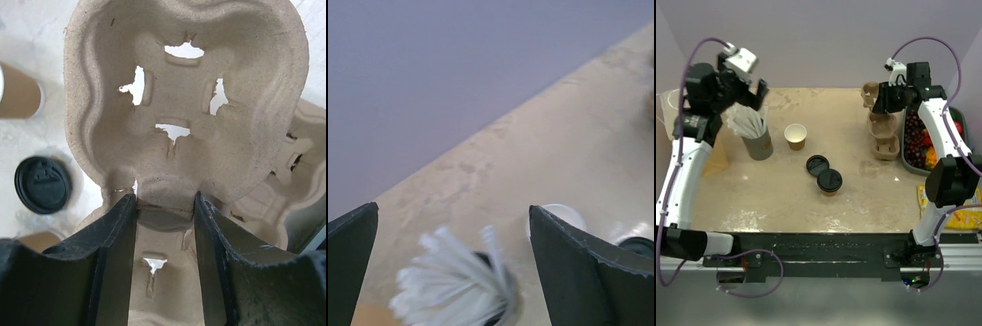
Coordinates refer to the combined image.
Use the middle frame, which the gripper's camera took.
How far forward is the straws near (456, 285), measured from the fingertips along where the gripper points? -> Approx. 0.038 metres.
